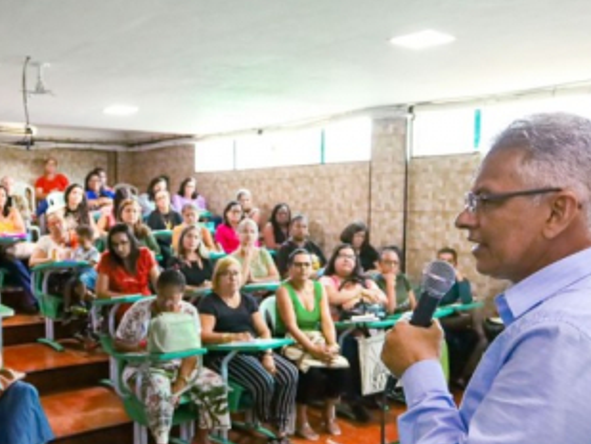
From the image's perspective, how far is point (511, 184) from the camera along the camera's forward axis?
113cm

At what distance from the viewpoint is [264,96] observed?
7.75 metres

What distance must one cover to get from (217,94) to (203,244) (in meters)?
1.78

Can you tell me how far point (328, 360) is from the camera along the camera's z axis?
5007mm

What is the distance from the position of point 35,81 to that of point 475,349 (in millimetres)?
5308

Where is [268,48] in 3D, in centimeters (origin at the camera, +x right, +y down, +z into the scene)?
(-25, -138, 535)

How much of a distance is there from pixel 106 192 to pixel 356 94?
4.44m

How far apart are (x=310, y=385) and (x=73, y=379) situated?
6.21 ft

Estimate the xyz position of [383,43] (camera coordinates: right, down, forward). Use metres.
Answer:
(0.62, -1.35, 5.26)

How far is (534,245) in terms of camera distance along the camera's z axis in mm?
1133

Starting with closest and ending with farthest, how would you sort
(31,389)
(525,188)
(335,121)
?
(525,188) < (31,389) < (335,121)

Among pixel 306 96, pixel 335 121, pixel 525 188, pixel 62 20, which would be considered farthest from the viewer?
pixel 335 121

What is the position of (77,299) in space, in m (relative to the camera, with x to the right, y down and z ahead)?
(-2.02, 0.72, 5.69)

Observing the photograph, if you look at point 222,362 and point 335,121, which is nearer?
point 222,362

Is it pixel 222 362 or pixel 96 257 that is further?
pixel 96 257

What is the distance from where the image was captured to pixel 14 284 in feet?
20.6

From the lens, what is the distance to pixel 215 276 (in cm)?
496

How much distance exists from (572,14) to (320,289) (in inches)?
99.9

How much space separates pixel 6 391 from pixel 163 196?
514 cm

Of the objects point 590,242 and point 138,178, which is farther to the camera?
point 138,178

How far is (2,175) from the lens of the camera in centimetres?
1136

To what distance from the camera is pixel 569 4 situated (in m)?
4.47

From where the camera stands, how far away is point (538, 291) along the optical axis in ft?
3.62
